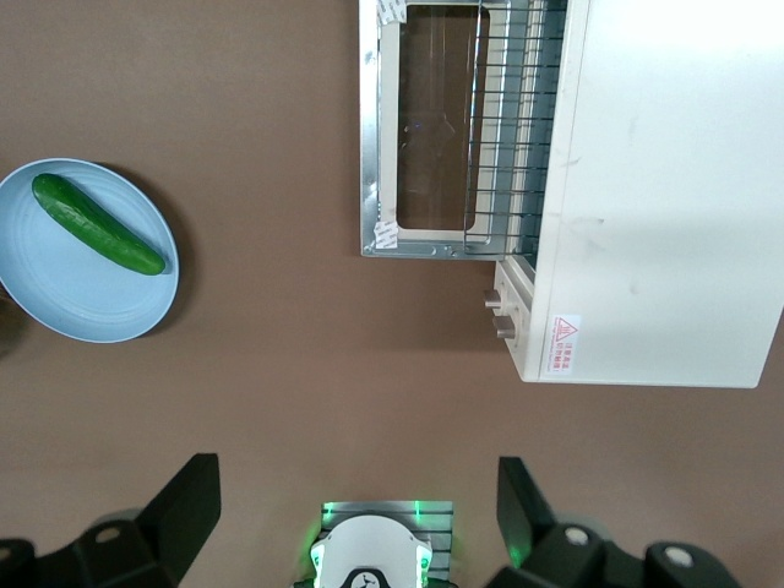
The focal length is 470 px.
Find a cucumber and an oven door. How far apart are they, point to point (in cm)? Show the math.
Cucumber: at (94, 223), depth ≈ 52.9 cm
Oven door: at (435, 124), depth ≈ 52.8 cm
Offset in the image plane ≈ 40.0 cm
Depth offset = 52.9 - 52.8 = 0.1 cm
Total distance = sqrt(offset in the image plane^2 + depth offset^2) = sqrt(40.0^2 + 0.1^2) = 40.0 cm
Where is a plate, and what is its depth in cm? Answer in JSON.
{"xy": [48, 294], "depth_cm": 59.1}
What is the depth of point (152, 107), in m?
0.521
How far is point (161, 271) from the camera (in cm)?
56.2
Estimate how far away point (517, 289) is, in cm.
43.1
